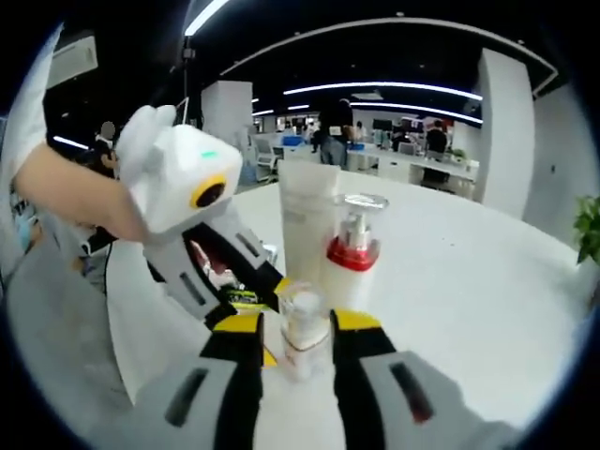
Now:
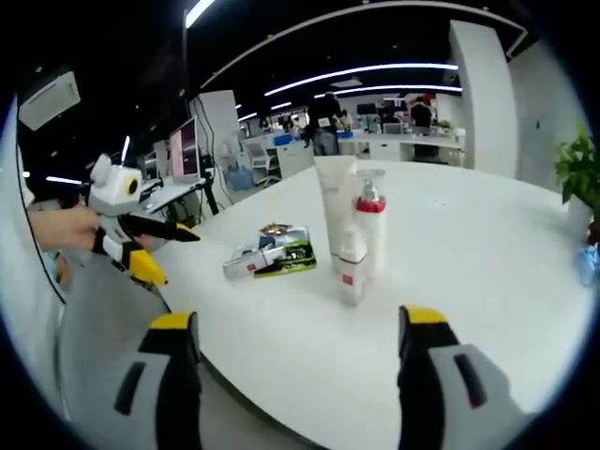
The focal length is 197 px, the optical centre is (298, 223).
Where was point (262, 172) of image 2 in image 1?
[266, 170]
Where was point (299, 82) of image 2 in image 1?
[320, 87]
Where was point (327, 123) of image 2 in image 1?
[338, 132]
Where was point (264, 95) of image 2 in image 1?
[283, 93]
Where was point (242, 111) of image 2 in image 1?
[258, 105]
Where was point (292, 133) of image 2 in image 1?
[303, 136]
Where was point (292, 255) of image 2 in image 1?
[244, 286]
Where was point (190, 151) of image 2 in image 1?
hidden
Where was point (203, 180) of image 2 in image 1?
hidden
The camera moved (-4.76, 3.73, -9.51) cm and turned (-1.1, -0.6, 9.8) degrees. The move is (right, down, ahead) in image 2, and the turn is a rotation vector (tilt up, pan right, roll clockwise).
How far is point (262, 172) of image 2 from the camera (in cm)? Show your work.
In image 1: (266, 170)
Lens distortion: small
Corrected for the turn = (266, 170) rotated by (1.1, 0.6, -9.8) degrees = (259, 172)
Shift in x = 259 - 262 = -3 px, too small to triangulate
Depth by eye ≈ 355.3 cm
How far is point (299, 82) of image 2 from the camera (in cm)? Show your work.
In image 1: (320, 87)
Lens distortion: too large to triangulate
Depth by eye ≈ 423.8 cm
